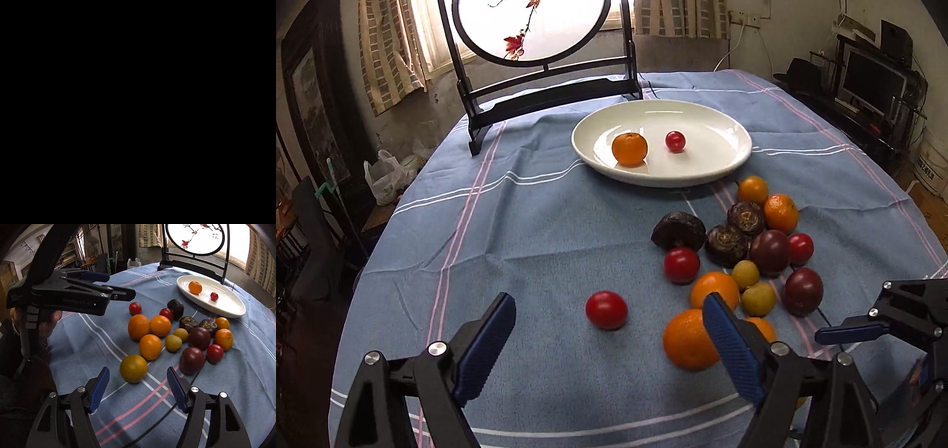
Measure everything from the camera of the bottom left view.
- I'd like to know the width of the yellow-orange fruit at column 134, row 368.
- Approximately 37 mm.
- How far is the yellow-orange fruit at column 134, row 368 from where the picture was taken?
- Approximately 127 mm.
